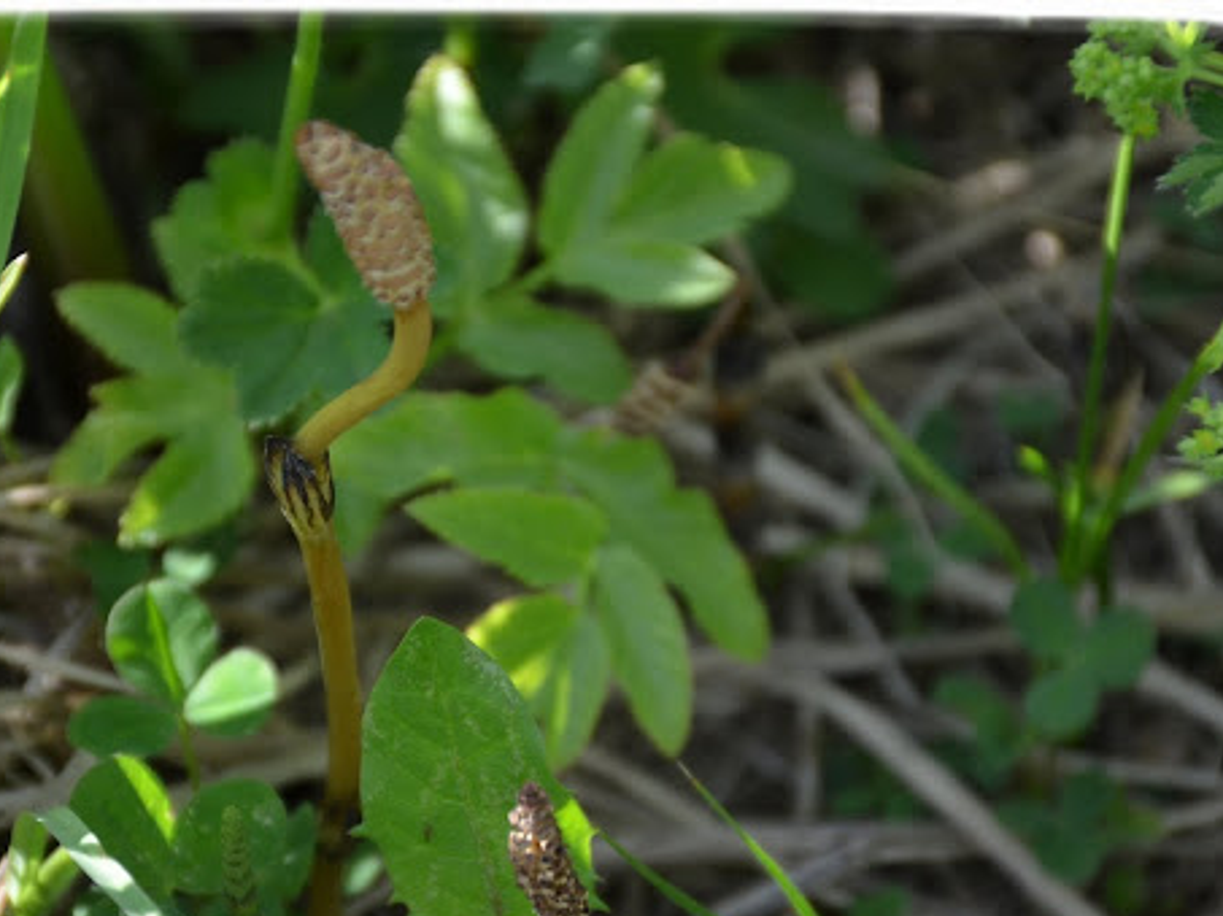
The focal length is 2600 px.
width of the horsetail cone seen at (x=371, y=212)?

0.5 in

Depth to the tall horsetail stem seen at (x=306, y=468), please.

14.7 in

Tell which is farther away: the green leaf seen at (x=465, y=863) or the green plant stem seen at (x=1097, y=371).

the green plant stem

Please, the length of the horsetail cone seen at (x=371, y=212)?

1.1 in

